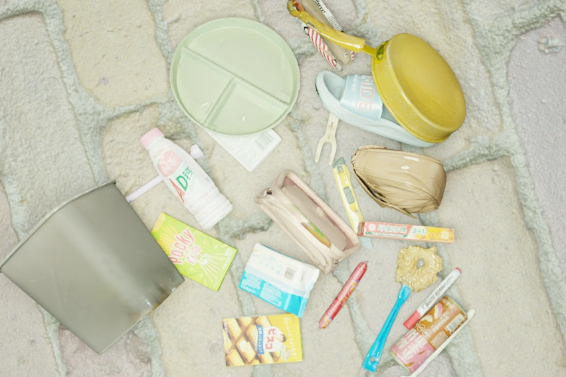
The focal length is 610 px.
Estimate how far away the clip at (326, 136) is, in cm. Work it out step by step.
Endpoints: (330, 113), (319, 161)
Actual span ≈ 8.9 cm
Apparent span = √((330 − 319)² + (161 − 113)²) = 49 px
Depth = focal length × actual span ÷ apparent span = 610 × 8.9 ÷ 49 = 110.8 cm
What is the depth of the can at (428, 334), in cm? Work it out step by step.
Endpoints: (398, 363), (458, 304)
Actual span ≈ 14.8 cm
Apparent span = √((458 − 398)² + (363 − 304)²) = 84 px
Depth = focal length × actual span ÷ apparent span = 610 × 14.8 ÷ 84 = 107.5 cm
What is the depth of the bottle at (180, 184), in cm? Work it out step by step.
Endpoints: (147, 133), (221, 220)
Actual span ≈ 20.2 cm
Apparent span = √((221 − 147)² + (220 − 133)²) = 114 px
Depth = focal length × actual span ÷ apparent span = 610 × 20.2 ÷ 114 = 108.1 cm
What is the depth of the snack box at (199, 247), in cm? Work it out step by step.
Endpoints: (151, 231), (228, 270)
Actual span ≈ 15.7 cm
Apparent span = √((228 − 151)² + (270 − 231)²) = 86 px
Depth = focal length × actual span ÷ apparent span = 610 × 15.7 ÷ 86 = 111.4 cm
